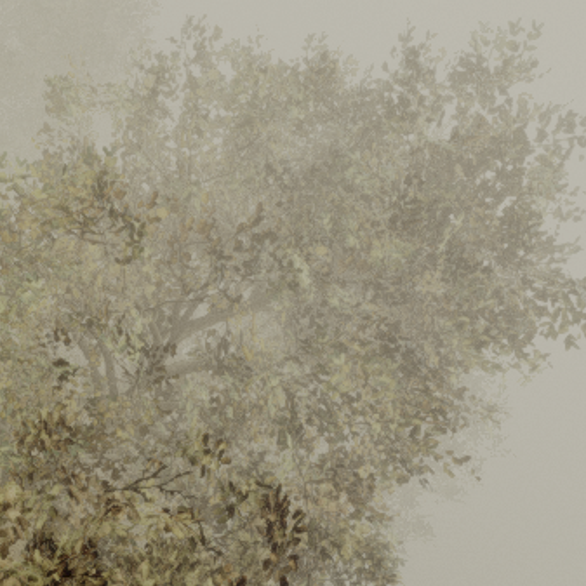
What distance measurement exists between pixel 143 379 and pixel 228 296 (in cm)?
375

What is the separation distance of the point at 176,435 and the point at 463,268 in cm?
673

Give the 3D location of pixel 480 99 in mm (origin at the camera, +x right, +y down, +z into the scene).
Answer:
(2570, -2713, 8277)

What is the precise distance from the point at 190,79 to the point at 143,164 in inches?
68.1

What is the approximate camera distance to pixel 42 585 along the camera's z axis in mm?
3892

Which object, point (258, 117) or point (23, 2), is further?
point (23, 2)

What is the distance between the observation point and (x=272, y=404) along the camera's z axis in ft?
27.0

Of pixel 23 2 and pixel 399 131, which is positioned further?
pixel 23 2

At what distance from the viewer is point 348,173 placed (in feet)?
22.6

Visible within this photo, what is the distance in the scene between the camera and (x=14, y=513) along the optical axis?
13.2 feet

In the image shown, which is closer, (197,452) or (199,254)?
(197,452)

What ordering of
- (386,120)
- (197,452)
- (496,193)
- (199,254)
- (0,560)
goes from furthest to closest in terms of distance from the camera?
(199,254), (496,193), (386,120), (197,452), (0,560)

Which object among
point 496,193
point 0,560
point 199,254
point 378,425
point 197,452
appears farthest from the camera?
point 199,254

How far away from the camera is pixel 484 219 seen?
7735mm

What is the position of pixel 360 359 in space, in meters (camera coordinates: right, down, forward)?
(0.81, 0.84, 7.24)

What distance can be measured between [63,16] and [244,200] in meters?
12.0

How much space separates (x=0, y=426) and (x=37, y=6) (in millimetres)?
14091

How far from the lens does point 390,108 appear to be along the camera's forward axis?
23.9 feet

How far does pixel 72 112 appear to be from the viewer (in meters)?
7.27

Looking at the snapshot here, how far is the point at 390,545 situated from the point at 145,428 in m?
4.76

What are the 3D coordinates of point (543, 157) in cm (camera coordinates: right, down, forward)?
(339, -188, 827)

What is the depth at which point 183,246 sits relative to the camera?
9149mm

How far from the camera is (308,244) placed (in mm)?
7781
